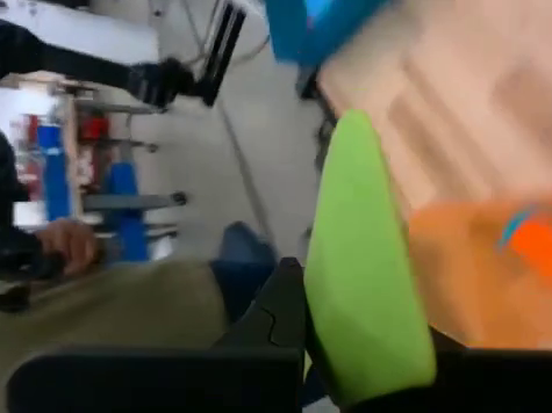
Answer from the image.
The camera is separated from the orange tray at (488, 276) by 31.5 cm.
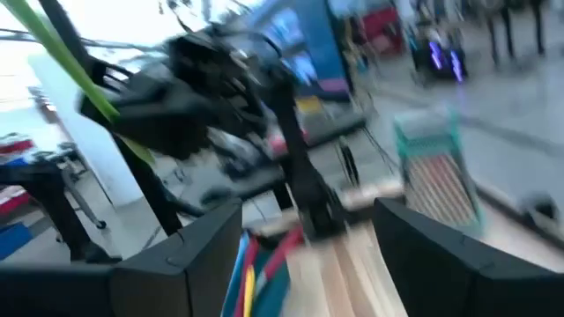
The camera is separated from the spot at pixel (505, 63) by 414.0 cm.
